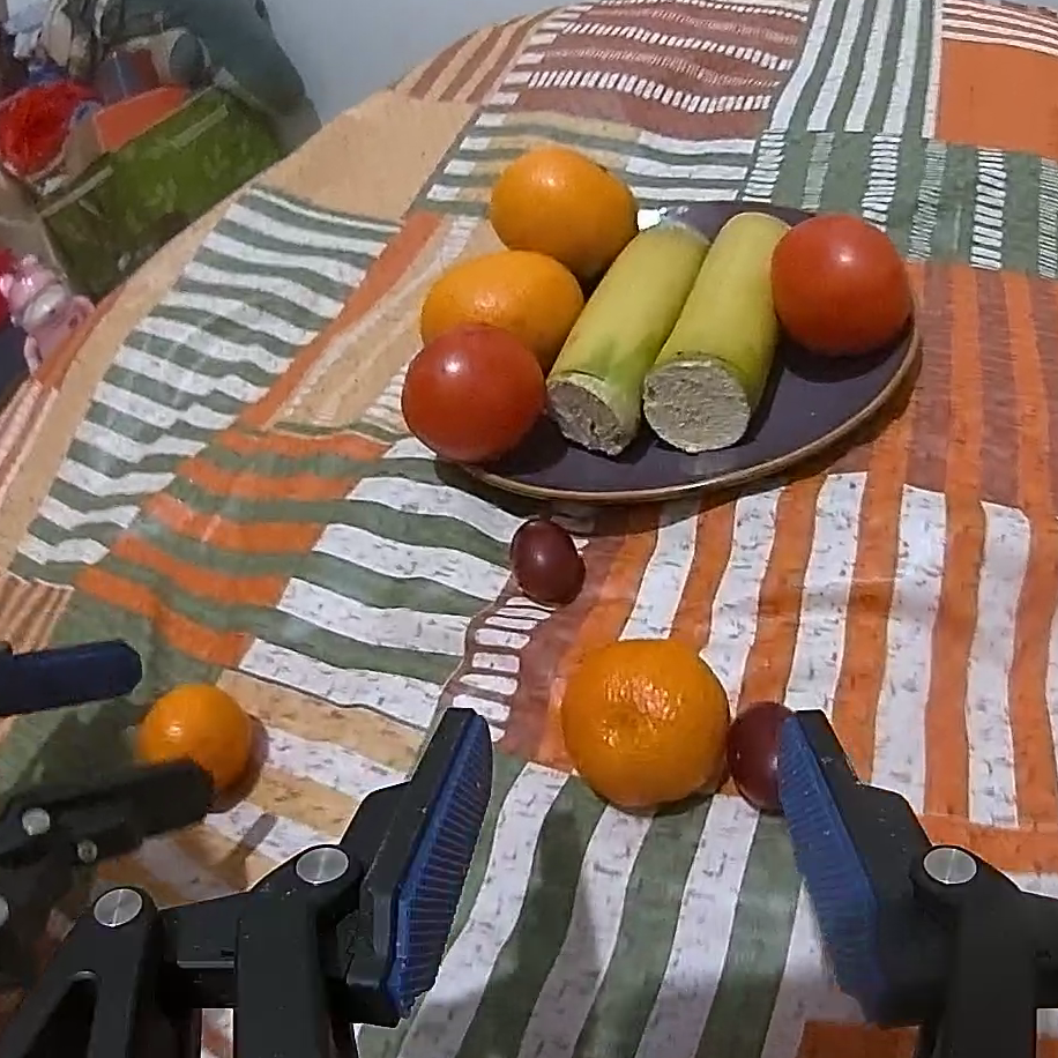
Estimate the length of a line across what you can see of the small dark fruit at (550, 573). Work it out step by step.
True size ≈ 2.6 cm
Opposite edges: (525, 524), (565, 603)
Apparent size = sqrt((565 - 525)^2 + (603 - 524)^2) = 89 px
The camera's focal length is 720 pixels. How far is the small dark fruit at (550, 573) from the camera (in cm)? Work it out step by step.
Distance = focal length * true size / apparent size = 720 * 2.6 / 89 = 21.0 cm
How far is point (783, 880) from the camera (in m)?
0.14
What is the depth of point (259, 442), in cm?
29.1
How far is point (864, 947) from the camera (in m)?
0.07
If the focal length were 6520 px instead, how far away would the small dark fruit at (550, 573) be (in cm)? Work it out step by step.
Distance = focal length * true size / apparent size = 6520 * 2.6 / 89 = 190.5 cm
